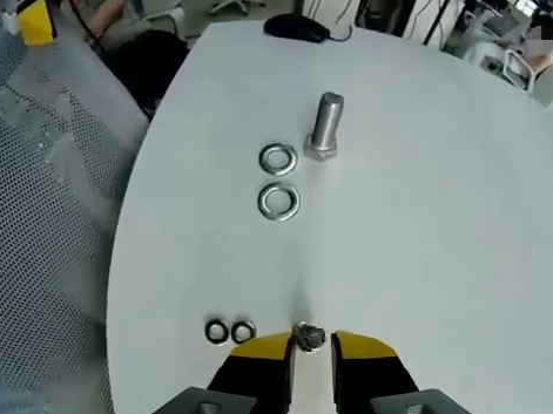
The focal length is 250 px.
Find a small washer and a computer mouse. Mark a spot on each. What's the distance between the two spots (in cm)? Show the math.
Small washer: pixel (276, 148), depth: about 22.8 cm
Computer mouse: pixel (291, 26), depth: about 30.3 cm
Gap across the image: about 24.2 cm
Depth gap = 30.3 - 22.8 = 7.5 cm
Straight-line distance = sqrt(gap across the image^2 + depth gap^2) = sqrt(24.2^2 + 7.5^2) = 25.3 cm
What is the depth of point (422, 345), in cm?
17.2
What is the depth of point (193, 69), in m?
0.275
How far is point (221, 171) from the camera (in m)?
0.215
